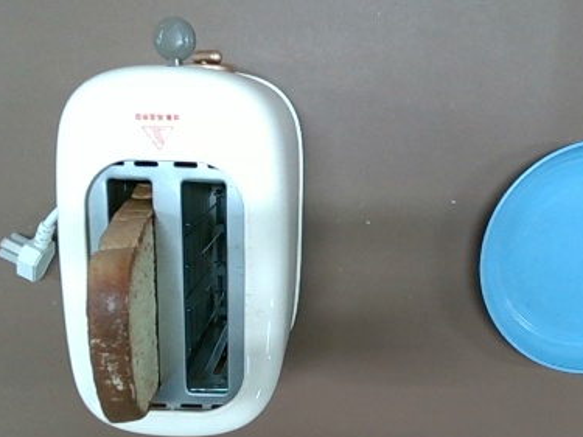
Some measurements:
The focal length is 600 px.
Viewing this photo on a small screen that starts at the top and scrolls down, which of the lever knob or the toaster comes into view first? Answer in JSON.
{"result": "the lever knob"}

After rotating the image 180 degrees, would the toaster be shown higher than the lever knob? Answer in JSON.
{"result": "yes"}

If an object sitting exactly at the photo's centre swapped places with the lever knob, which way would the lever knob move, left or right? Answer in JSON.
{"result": "right"}

